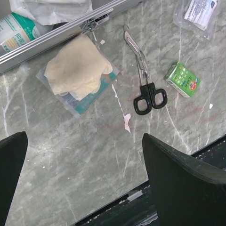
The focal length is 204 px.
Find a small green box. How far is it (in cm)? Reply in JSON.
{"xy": [182, 80], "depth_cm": 33.4}
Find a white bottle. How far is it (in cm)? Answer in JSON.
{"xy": [13, 30], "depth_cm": 22.3}
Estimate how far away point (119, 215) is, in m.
0.365
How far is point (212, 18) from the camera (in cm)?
35.2
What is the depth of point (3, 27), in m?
0.222
